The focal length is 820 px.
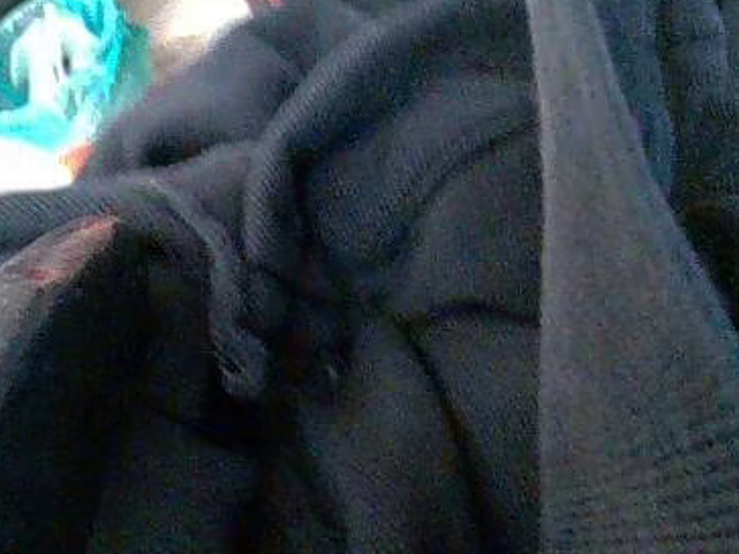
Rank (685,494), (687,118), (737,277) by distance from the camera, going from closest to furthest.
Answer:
(685,494) → (737,277) → (687,118)

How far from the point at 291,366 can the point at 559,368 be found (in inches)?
1.45

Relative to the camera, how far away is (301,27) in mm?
134

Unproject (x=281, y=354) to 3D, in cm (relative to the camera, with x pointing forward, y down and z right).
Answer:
(10.6, 1.0, -1.1)

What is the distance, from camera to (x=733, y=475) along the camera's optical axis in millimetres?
67

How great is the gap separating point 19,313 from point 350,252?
47mm

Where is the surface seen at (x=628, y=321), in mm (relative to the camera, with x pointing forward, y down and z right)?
(74, 4, 23)

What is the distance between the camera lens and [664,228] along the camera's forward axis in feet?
0.236

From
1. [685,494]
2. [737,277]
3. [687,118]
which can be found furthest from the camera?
[687,118]

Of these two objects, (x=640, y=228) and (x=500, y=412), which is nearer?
(x=640, y=228)

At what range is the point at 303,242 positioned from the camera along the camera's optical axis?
0.355 feet

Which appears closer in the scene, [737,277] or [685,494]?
[685,494]

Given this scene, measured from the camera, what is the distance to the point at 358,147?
0.362 ft

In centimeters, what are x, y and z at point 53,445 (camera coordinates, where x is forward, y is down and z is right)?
(7.2, 1.5, -2.8)

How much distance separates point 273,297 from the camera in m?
0.105

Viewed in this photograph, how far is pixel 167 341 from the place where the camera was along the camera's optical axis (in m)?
0.103

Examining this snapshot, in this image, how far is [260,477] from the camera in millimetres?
99

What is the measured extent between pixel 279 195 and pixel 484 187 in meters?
0.026

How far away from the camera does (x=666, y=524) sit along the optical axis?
0.071 m

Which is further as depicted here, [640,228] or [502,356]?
[502,356]

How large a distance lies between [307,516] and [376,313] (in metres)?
0.027

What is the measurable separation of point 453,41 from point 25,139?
3.600ft

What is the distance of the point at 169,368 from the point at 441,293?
0.116ft
